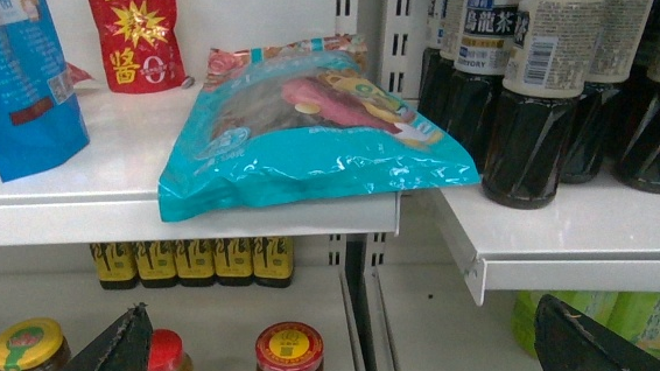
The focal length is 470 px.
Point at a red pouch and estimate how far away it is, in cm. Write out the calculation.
Position in the image: (133, 23)
Opposite edges: (94, 21), (176, 1)
Size in pixels = sqrt((176 - 94)**2 + (21 - 1)**2) = 84 px
True size ~ 9.6 cm
Depth = focal length * true size / size in pixels = 470 * 9.6 / 84 = 53.7 cm
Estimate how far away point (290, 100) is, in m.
0.366
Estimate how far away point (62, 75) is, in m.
0.394
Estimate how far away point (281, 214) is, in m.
0.311
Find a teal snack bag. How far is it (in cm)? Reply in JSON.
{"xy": [310, 128], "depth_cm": 32.0}
